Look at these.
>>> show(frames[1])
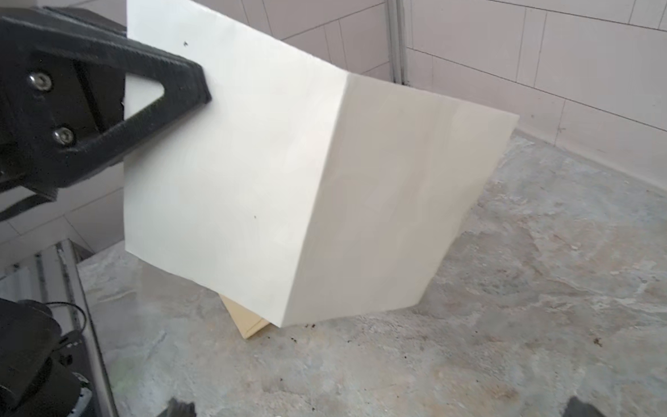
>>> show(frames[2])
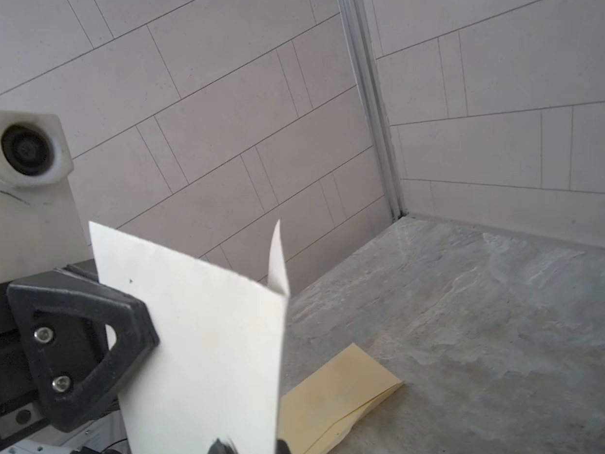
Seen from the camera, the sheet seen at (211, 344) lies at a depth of 83 mm.
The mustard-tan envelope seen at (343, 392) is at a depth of 476 mm.
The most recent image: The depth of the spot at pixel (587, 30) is 509 mm.
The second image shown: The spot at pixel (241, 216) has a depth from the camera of 708 mm.
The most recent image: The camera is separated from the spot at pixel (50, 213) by 155 mm.
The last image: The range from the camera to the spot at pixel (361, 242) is 886 mm.
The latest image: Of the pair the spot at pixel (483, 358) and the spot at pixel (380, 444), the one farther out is the spot at pixel (483, 358).
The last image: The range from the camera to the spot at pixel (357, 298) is 648 mm.
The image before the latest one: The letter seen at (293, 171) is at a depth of 166 mm.
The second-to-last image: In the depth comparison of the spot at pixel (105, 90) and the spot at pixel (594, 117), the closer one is the spot at pixel (105, 90).
